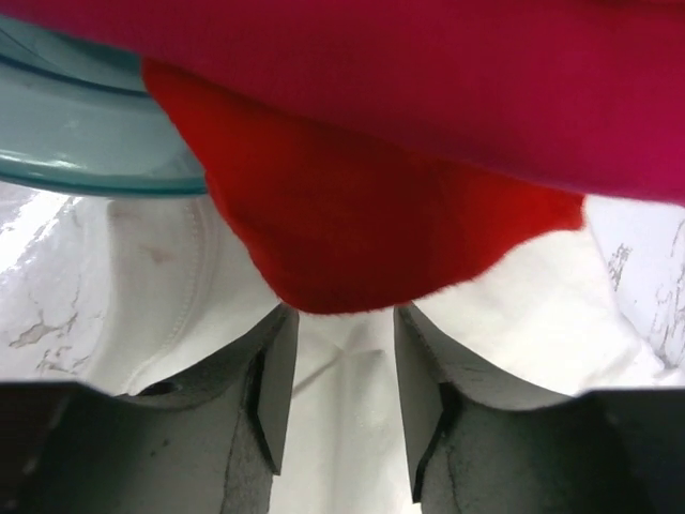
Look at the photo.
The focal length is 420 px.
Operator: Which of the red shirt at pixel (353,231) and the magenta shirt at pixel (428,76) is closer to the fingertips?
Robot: red shirt
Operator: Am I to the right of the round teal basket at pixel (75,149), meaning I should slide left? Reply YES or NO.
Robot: YES.
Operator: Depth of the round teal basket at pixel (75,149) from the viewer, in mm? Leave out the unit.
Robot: 59
